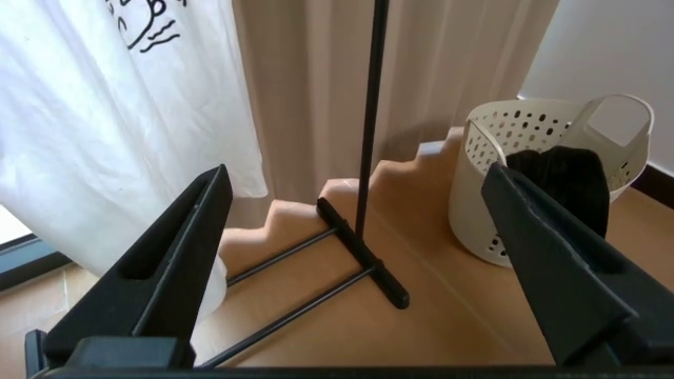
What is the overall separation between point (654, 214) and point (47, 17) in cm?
153.1

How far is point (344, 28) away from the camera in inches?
31.43

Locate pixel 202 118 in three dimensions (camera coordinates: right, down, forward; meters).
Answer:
(-0.212, -0.115, 0.539)

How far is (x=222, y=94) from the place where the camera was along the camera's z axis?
51.6 centimetres

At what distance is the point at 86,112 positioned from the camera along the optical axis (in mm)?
276

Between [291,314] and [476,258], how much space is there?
0.538 meters

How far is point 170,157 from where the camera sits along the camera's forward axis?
0.431 meters

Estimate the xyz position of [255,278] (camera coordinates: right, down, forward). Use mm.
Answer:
(-219, 235, 921)

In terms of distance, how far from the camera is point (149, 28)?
1.385ft

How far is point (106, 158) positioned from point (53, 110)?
0.059 m

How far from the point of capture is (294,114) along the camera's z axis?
2.796 ft

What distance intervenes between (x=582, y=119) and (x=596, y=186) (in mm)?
359

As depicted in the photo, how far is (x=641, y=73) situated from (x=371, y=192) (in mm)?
921

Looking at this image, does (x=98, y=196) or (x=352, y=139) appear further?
(x=352, y=139)

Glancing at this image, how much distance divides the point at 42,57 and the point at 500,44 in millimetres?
1262

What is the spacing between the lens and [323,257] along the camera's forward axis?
3.187 feet

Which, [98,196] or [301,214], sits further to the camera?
[301,214]

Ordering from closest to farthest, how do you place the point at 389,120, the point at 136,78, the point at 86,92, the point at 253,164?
the point at 86,92, the point at 136,78, the point at 253,164, the point at 389,120

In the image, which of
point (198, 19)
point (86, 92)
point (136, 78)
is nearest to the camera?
point (86, 92)

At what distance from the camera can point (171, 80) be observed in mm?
474

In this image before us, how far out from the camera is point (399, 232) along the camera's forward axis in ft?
3.414

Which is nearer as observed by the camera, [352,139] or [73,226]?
[73,226]

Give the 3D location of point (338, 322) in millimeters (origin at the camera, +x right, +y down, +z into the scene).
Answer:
(4, 323, 840)
